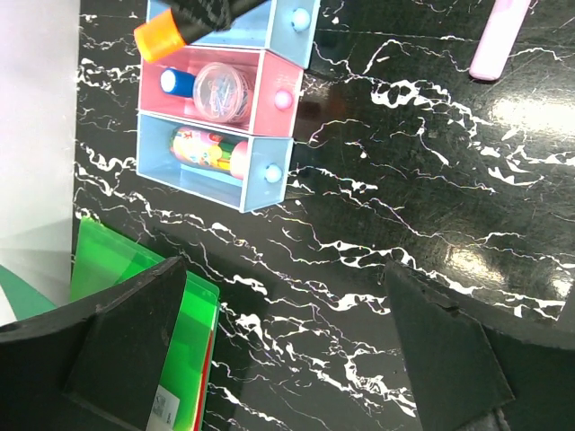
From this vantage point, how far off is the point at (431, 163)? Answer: About 12.6 in from the camera.
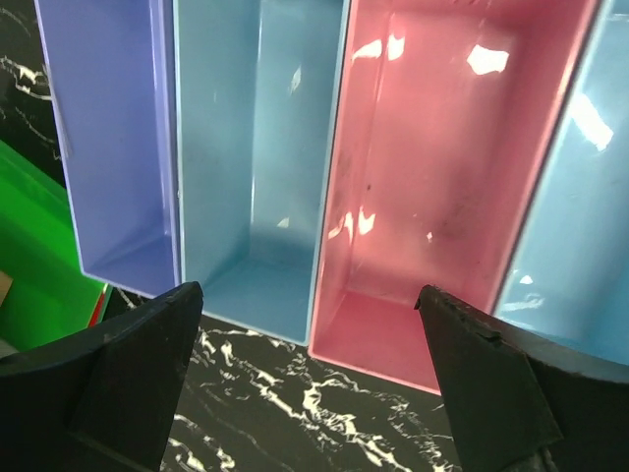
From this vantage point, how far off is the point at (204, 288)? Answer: About 8.7 in from the camera.
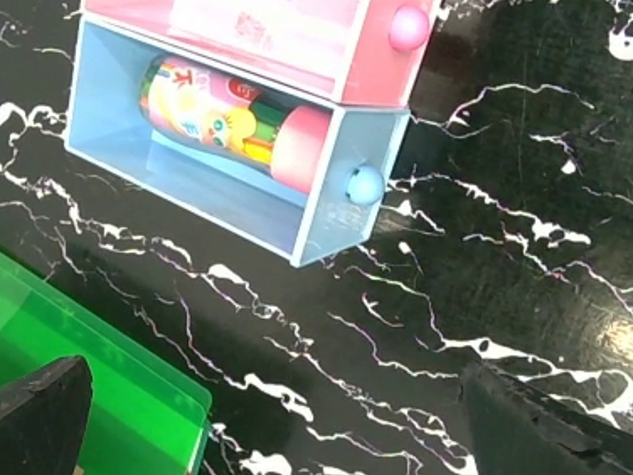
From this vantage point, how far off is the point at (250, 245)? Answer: About 15.9 in from the camera.
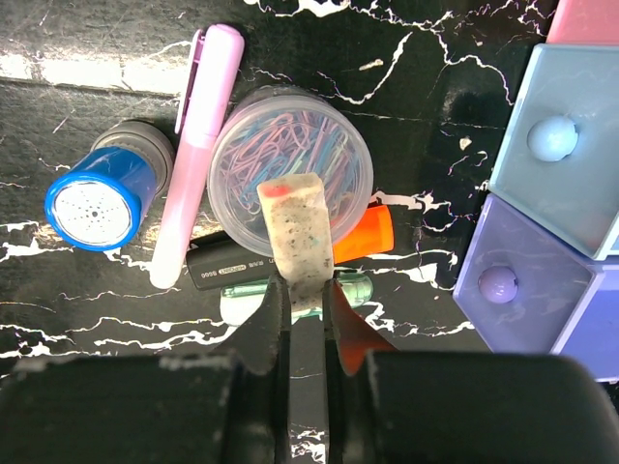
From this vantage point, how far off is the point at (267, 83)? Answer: About 6.6 in from the camera.
